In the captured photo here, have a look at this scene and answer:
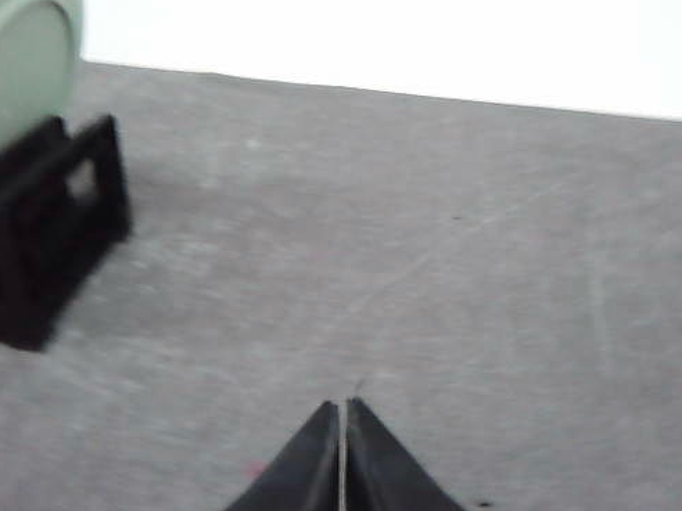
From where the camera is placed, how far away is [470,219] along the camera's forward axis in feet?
1.496

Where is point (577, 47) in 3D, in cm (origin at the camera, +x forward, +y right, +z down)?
(65.8, 24.5, -21.5)

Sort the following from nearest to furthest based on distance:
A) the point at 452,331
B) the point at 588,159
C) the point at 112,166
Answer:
the point at 452,331
the point at 112,166
the point at 588,159

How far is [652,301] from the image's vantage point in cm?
38.0

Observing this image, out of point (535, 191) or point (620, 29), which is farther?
point (620, 29)

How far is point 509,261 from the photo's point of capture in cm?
41.0

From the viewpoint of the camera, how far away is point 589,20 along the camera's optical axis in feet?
2.109

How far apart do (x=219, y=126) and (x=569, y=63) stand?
37.2cm

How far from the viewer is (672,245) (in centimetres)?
44.2

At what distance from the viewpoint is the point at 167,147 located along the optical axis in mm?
531

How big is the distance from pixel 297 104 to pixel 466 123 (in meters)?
0.172

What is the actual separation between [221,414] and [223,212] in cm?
19.3

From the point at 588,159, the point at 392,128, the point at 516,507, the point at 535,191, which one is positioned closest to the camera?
the point at 516,507

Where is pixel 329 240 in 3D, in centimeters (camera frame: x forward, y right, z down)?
(41.9, -0.8, -1.0)

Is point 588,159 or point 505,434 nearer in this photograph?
point 505,434

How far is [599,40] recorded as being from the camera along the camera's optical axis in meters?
0.653

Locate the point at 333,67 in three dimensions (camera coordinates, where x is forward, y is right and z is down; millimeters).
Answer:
(695, -8, -207)

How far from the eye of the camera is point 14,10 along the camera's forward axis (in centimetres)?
26.7

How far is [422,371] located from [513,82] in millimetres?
468

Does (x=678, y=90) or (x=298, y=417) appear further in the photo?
(x=678, y=90)

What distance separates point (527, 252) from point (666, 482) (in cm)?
18.6

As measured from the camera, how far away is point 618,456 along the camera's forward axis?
27.4cm

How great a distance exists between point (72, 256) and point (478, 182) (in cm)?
31.6
